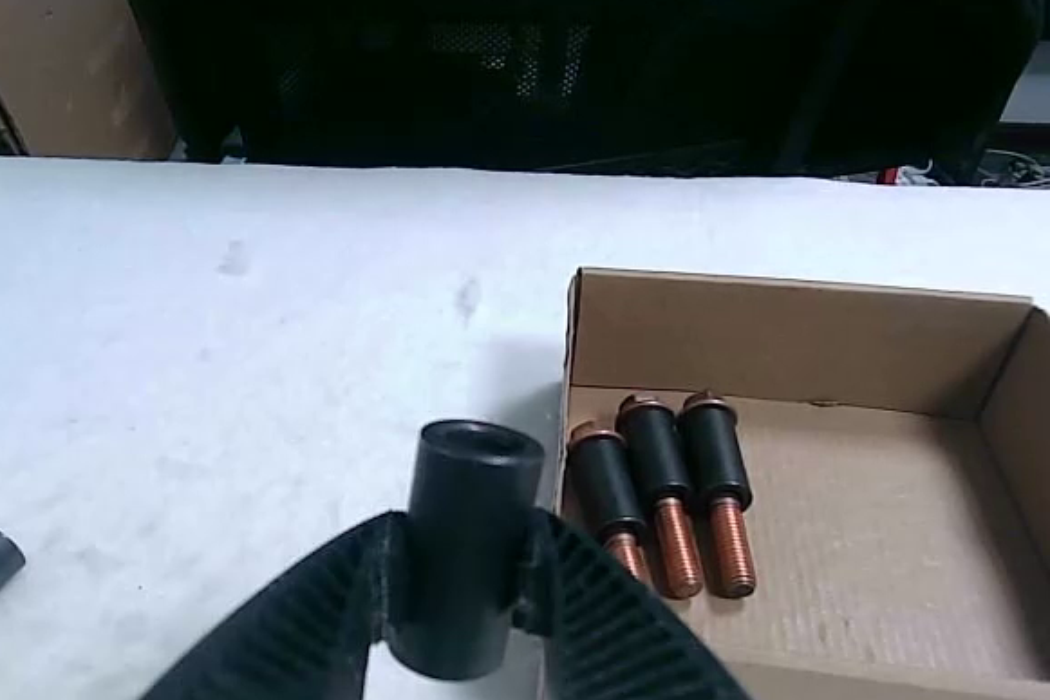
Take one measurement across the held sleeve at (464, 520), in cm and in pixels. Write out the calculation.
True size ≈ 4.2 cm
Opposite edges: (440, 679), (480, 422)
Size in the image = √((480 − 440)² + (679 − 422)²) = 260 px
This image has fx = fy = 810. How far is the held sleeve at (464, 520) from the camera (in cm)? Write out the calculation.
Depth = focal length × true size / size in the image = 810 × 4.2 / 260 = 13.1 cm
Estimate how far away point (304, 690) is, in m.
0.091
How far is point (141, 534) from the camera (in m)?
0.252
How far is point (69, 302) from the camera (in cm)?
34.5
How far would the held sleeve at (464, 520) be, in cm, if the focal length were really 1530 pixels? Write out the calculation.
Depth = focal length × true size / size in the image = 1530 × 4.2 / 260 = 24.7 cm
